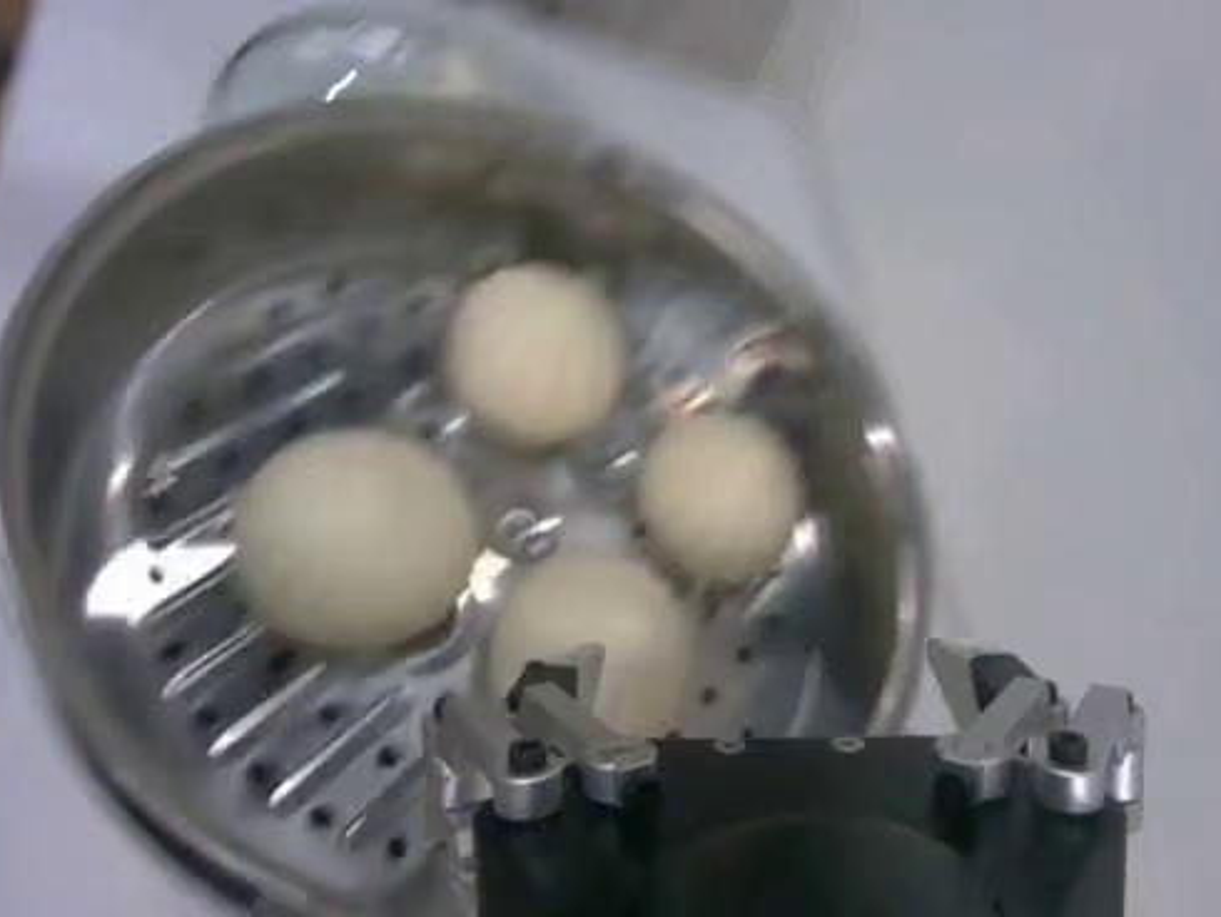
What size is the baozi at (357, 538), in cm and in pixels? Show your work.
True size ≈ 7.3 cm
Edges: (338, 429), (377, 647)
Apparent size = √((377 - 338)² + (647 - 429)²) = 221 px
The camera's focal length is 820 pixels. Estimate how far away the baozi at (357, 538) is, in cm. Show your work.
Distance from the camera = focal length × true size / apparent size = 820 × 7.3 / 221 = 27.1 cm
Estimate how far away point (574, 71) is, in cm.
72.6
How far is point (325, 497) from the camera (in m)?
0.253
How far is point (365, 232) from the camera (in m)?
0.346
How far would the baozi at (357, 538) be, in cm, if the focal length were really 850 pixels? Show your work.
Distance from the camera = focal length × true size / apparent size = 850 × 7.3 / 221 = 28.1 cm
